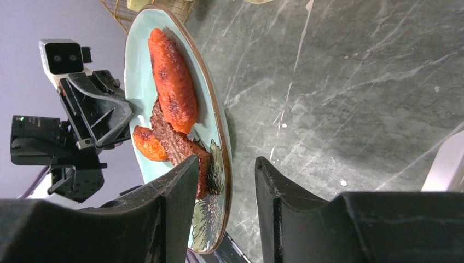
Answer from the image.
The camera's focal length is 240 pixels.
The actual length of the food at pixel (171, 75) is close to 7.3 centimetres.
